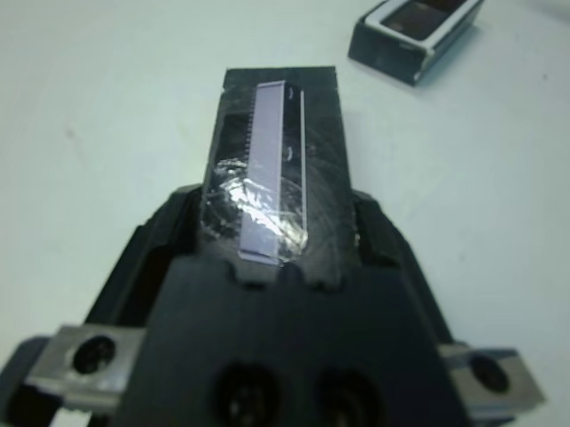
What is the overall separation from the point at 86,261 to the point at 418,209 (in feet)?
0.483

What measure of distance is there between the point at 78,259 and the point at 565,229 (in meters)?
0.214

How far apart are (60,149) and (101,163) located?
0.098 ft

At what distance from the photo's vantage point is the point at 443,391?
0.129ft

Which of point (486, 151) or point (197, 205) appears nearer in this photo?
point (197, 205)

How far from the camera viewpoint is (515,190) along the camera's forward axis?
12.2cm

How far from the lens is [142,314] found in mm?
66

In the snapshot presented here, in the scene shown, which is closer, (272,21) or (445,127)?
(445,127)

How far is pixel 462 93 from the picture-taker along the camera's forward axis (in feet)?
0.516

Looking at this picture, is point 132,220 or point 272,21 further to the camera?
point 272,21

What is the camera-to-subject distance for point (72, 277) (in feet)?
0.358

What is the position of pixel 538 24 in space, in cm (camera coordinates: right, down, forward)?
(22.0, -15.6, 20.0)

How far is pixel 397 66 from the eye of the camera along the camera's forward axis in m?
0.159

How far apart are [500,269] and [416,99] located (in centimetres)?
10.5

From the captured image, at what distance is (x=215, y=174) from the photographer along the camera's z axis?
3.84 inches

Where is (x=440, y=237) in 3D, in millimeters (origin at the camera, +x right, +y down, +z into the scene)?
(73, 9, 112)

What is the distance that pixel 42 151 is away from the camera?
0.146 meters

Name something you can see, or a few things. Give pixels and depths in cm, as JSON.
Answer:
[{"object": "lid", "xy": [276, 169], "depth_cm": 9.6}]
